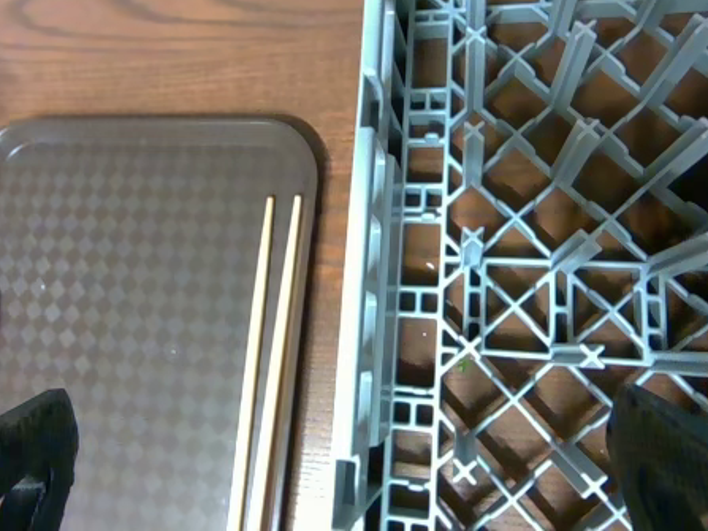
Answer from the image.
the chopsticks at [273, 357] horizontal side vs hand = left
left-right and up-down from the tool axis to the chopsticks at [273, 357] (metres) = 0.050 to the left, then 0.139 down
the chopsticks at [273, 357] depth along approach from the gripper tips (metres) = 0.206
